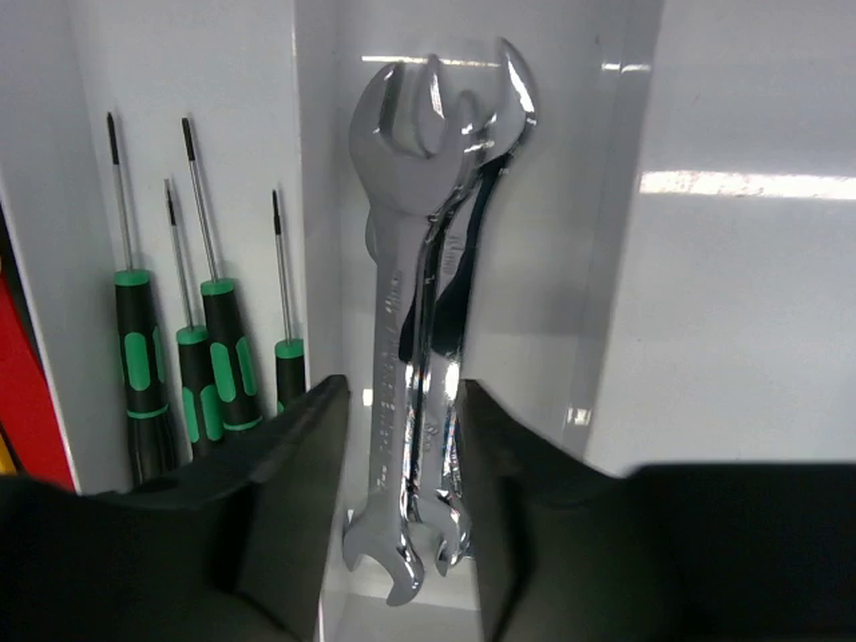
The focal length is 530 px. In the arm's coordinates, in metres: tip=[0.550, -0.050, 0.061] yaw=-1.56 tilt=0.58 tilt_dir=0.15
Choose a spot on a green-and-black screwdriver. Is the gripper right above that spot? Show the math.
Green-and-black screwdriver: pixel (143, 367)
Spot straight below the gripper: (410, 365)
Offset right in the picture ≈ -0.091 m
Offset up in the picture ≈ -0.005 m
Picture right, in the arm's axes = (cos(yaw), sin(yaw)) = (cos(-1.56), sin(-1.56)) = (0.011, -1.000)
Picture up, in the arm's axes = (-sin(yaw), cos(yaw)) = (1.000, 0.011)
Move = offset right × picture right + offset up × picture up = -0.091 × (0.011, -1.000) + (-0.005) × (1.000, 0.011) = (-0.006, 0.091) m
New position = tip + move = (0.550, -0.050) + (-0.006, 0.091) = (0.544, 0.041) m
Distance to move = √((-0.006)² + 0.091²) = 0.091 m
Lined up (within 0.02 m)? 0.091 ≥ 0.02, so no
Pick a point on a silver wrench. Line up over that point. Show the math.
Silver wrench: pixel (415, 190)
Spot straight below the gripper: (410, 365)
Offset right in the picture ≈ 0.002 m
Offset up in the picture ≈ 0.054 m
Picture right, in the arm's axes = (cos(yaw), sin(yaw)) = (cos(-1.56), sin(-1.56)) = (0.011, -1.000)
Picture up, in the arm's axes = (-sin(yaw), cos(yaw)) = (1.000, 0.011)
Move = offset right × picture right + offset up × picture up = 0.002 × (0.011, -1.000) + 0.054 × (1.000, 0.011) = (0.054, -0.001) m
New position = tip + move = (0.550, -0.050) + (0.054, -0.001) = (0.604, -0.051) m
Distance to move = √(0.054² + (-0.001)²) = 0.054 m
Already lined up (within 0.02 m)? 0.054 ≥ 0.02, so no
